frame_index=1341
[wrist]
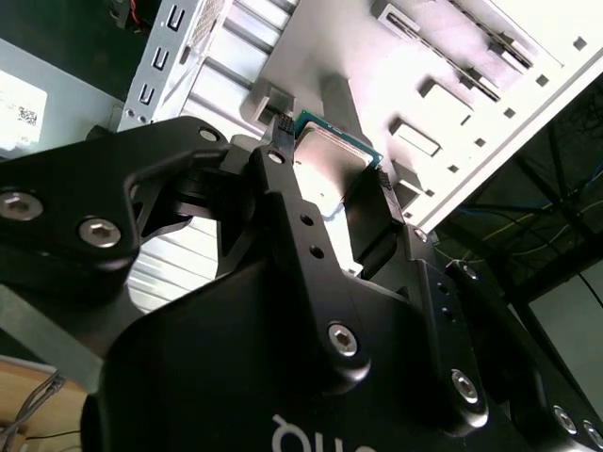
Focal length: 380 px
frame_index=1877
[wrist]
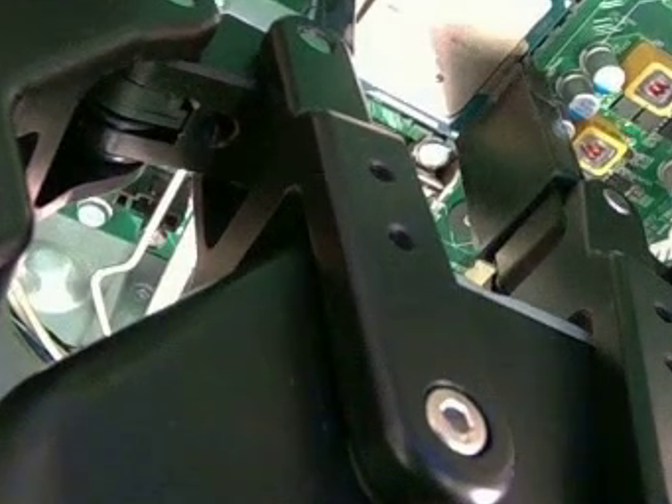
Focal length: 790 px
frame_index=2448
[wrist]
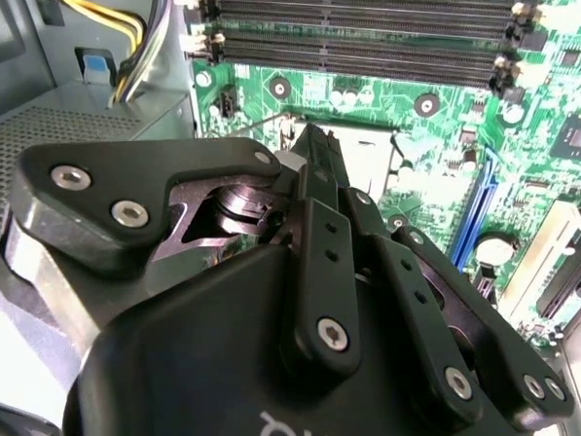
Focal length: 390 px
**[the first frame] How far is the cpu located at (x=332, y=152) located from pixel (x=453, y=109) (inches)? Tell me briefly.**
11.0 inches

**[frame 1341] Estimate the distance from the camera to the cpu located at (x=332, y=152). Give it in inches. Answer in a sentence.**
The camera is 5.8 inches from the cpu located at (x=332, y=152).

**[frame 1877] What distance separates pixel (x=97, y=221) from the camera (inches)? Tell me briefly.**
Estimated at 7.2 inches.

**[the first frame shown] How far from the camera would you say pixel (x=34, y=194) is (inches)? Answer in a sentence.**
That's 2.6 inches.

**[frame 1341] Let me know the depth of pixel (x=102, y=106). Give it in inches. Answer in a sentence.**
I'd say 8.7 inches.

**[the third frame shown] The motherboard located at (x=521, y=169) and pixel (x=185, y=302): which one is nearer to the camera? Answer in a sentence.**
Pixel (x=185, y=302) is nearer.

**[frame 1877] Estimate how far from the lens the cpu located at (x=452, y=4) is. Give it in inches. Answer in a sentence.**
The camera is 5.5 inches from the cpu located at (x=452, y=4).

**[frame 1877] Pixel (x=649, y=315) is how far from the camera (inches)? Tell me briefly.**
3.8 inches from the camera.

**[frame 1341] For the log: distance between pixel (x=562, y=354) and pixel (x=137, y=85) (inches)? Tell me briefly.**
Somewhere around 60.0 inches.

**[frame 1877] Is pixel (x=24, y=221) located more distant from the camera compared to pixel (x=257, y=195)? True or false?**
False

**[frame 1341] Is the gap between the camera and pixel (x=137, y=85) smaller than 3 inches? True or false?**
False

